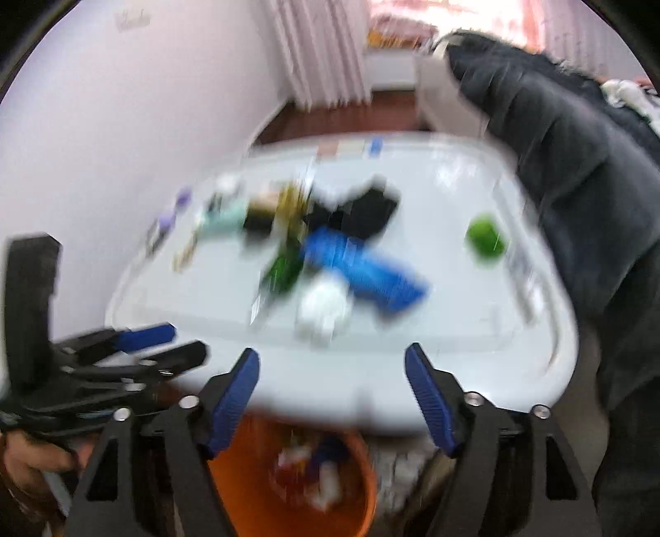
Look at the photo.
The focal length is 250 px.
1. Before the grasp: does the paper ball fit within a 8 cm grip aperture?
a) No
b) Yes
b)
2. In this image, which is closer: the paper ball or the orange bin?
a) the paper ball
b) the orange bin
a)
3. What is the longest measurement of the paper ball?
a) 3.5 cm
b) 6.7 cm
b)
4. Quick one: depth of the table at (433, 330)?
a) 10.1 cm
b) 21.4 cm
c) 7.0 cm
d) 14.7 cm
b)
